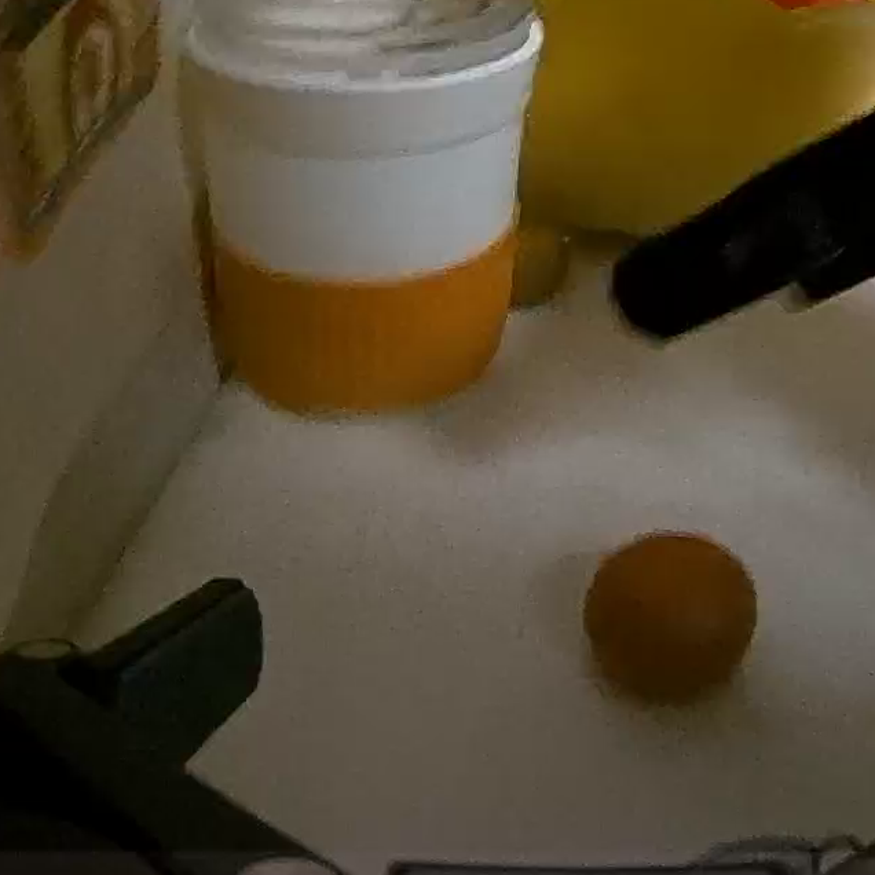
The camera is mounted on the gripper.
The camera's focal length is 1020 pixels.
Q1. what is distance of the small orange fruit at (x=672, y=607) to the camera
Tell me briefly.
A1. The small orange fruit at (x=672, y=607) has a depth from the camera of 18.0 cm.

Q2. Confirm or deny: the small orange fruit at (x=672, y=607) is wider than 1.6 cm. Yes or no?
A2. yes

